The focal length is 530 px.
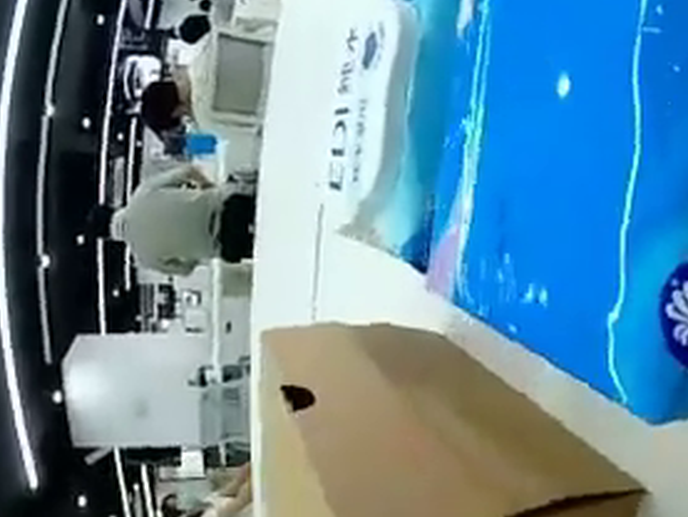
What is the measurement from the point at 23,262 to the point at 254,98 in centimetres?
311.3

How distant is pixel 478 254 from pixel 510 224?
15 mm

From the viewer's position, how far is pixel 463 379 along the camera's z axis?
190mm

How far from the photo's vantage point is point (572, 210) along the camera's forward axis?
0.290 ft

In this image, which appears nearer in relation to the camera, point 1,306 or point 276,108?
point 276,108

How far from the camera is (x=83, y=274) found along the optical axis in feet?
18.297

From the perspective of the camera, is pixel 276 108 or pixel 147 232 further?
pixel 147 232

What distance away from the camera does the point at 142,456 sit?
536.7cm

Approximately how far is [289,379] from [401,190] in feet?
0.244

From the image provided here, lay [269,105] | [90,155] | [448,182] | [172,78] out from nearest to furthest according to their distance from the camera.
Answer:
[448,182], [269,105], [172,78], [90,155]

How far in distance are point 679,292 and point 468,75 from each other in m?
0.079

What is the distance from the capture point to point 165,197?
2.633 metres

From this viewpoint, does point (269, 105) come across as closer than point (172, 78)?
Yes

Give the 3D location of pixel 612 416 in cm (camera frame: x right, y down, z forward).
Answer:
(8.2, 4.6, 13.9)

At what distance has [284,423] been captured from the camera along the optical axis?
16.1cm

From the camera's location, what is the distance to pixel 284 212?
746 mm

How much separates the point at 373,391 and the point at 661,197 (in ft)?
0.396

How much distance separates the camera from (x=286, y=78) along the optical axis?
0.800m

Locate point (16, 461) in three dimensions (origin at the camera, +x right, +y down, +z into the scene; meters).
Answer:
(-2.754, 1.512, 3.469)

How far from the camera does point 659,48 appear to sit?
0.225ft

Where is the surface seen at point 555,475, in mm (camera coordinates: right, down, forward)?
(56, 57, 123)

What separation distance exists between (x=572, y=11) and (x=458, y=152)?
0.052 metres

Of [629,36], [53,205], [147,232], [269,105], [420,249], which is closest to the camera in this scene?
[629,36]
